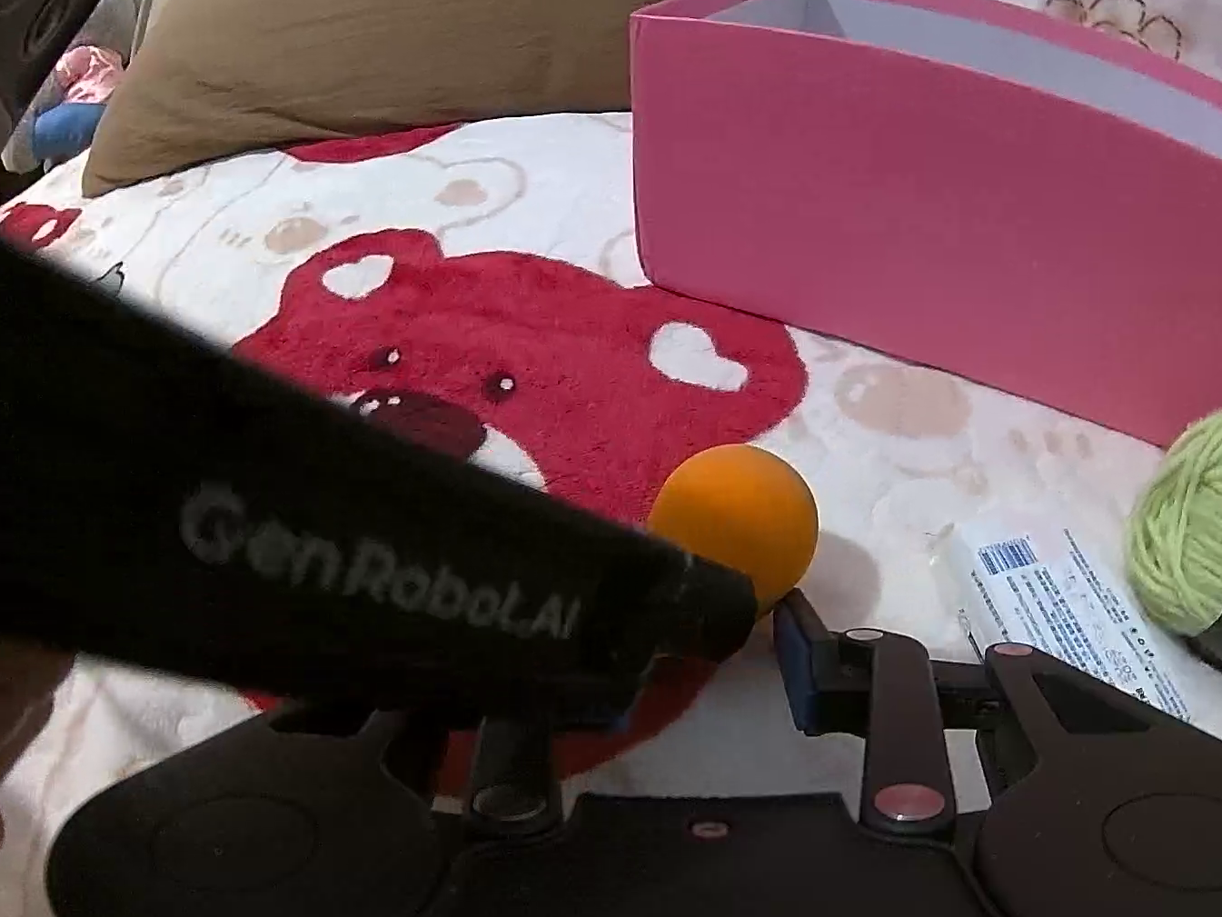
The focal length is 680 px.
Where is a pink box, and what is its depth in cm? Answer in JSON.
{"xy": [1017, 200], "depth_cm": 17.5}
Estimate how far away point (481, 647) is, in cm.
6.5
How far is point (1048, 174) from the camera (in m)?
0.165
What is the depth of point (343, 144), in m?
0.373
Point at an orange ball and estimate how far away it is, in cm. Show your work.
Pixel: (739, 507)
Edge pixels: (678, 468), (809, 562)
Apparent size = sqrt((809 - 678)**2 + (562 - 468)**2) = 161 px
Physical size ~ 3.2 cm
Distance from the camera = focal length * physical size / apparent size = 680 * 3.2 / 161 = 13.5 cm
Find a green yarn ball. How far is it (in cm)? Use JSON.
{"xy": [1213, 503], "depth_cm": 14.1}
